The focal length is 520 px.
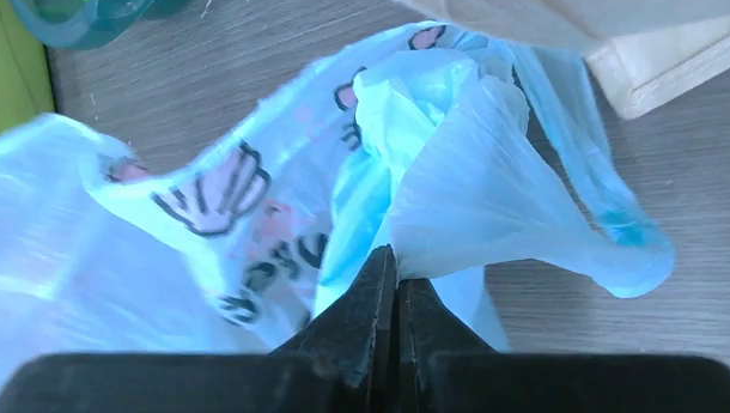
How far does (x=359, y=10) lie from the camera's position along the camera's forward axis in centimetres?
31.4

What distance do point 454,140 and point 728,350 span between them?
17.3cm

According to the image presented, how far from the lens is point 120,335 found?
254mm

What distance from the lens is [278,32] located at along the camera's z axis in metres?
0.356

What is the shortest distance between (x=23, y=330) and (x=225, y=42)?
234mm

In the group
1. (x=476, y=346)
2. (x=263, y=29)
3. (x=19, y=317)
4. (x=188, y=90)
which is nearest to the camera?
(x=476, y=346)

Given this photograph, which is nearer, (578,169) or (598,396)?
(598,396)

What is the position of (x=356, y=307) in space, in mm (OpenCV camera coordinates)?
(-2, 20, 103)

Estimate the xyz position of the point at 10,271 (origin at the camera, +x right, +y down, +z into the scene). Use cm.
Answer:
(-15.7, 2.9, 24.2)

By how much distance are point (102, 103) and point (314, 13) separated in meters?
0.268

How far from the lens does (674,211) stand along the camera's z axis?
227 millimetres

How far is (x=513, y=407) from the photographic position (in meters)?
0.032

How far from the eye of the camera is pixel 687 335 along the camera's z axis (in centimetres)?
23.1

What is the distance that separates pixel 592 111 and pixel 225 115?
26.9 centimetres

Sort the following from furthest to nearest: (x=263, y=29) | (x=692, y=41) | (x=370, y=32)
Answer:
(x=263, y=29) → (x=370, y=32) → (x=692, y=41)

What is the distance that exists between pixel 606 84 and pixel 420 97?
10.1 cm

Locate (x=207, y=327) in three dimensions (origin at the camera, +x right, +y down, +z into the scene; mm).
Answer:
(-77, 60, 261)

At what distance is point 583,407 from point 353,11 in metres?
0.315

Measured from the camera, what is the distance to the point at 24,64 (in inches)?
20.31

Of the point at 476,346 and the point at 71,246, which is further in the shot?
the point at 71,246

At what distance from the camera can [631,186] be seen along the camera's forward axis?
23.6cm

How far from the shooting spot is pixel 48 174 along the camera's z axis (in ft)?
0.801

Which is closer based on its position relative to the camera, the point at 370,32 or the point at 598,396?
the point at 598,396
